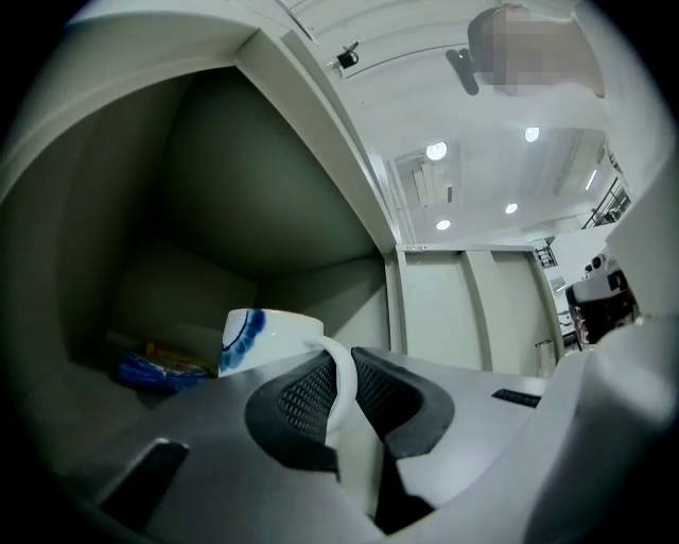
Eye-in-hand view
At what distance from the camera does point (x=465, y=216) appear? 4.558m.
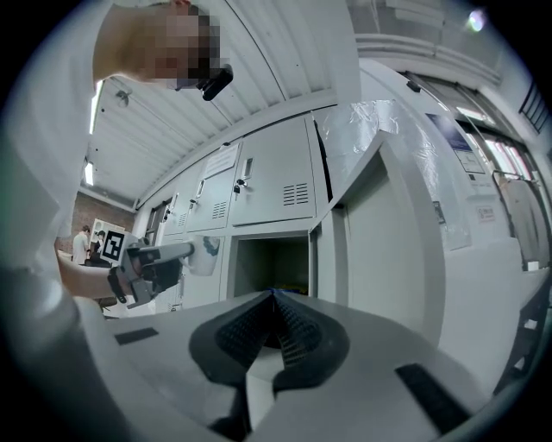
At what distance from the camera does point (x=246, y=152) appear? 0.502m.
